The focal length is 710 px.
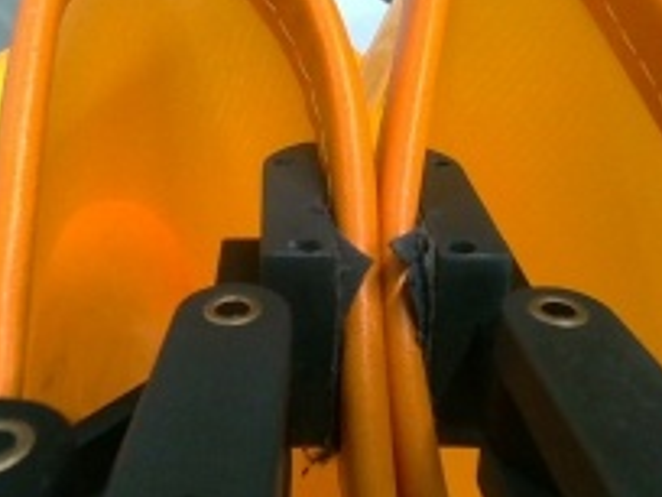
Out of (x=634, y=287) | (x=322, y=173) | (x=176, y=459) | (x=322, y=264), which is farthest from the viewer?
(x=634, y=287)

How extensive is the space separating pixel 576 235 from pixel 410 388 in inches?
4.74

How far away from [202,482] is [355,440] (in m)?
0.033

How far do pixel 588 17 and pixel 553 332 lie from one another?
0.142m

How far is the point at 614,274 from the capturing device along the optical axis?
18.9cm

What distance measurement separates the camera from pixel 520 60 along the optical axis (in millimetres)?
188

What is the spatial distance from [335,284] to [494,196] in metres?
0.117

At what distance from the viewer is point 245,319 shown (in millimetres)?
76

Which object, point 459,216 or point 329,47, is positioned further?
point 329,47

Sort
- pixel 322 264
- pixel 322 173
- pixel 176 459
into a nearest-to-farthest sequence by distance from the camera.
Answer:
1. pixel 176 459
2. pixel 322 264
3. pixel 322 173

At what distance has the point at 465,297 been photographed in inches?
3.39

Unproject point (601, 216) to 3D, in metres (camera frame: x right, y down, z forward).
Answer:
(0.073, -0.009, 0.191)

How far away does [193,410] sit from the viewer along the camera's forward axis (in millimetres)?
63

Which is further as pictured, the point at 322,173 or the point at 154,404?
the point at 322,173

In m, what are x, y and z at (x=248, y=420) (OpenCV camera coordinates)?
(-0.007, 0.015, 0.062)

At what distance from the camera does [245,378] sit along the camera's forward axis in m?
0.067

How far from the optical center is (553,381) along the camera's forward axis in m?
0.068

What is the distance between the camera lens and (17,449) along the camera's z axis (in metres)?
0.062

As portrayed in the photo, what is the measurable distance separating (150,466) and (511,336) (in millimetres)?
39

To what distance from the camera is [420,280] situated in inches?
3.52

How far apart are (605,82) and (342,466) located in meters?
0.146

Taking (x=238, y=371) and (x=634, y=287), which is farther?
(x=634, y=287)

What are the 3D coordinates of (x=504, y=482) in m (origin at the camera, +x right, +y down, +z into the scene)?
(0.019, 0.026, 0.079)
